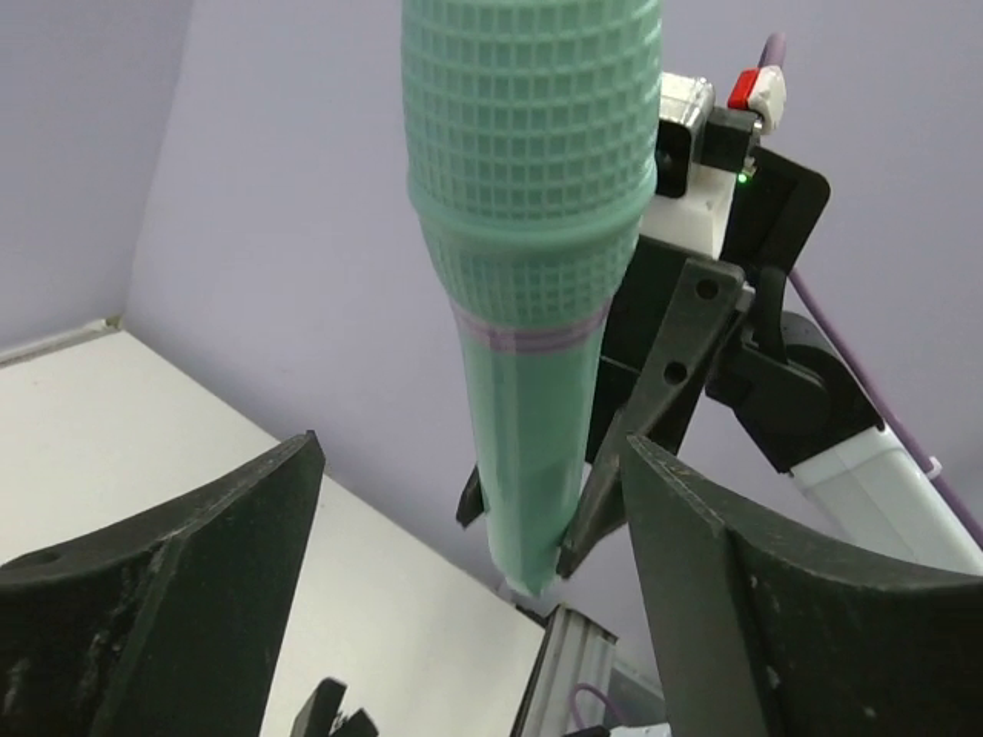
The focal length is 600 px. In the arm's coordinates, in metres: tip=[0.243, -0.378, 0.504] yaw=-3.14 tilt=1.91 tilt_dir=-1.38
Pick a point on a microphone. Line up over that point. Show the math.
Microphone: pixel (532, 307)
Going straight down, the gripper lands at: (469, 451)
Offset right in the picture ≈ -0.008 m (measured parallel to the ground, though from here the point appears right of the landing spot)
Offset up in the picture ≈ -0.013 m (measured parallel to the ground, though from here the point appears above the landing spot)
Picture right, in the arm's axes = (cos(yaw), sin(yaw)) = (cos(-3.14), sin(-3.14)) = (-1.000, -0.002)
Picture up, in the arm's axes = (-sin(yaw), cos(yaw)) = (0.002, -1.000)
Move = offset right * picture right + offset up * picture up = -0.008 * (-1.000, -0.002) + (-0.013) * (0.002, -1.000) = (0.008, 0.013) m
Target = tip + move = (0.243, -0.378) + (0.008, 0.013) = (0.251, -0.365) m
Length of the move = sqrt(0.008^2 + 0.013^2) = 0.015 m
Lined up to begin with (within 0.02 m)? 0.015 < 0.02, so yes
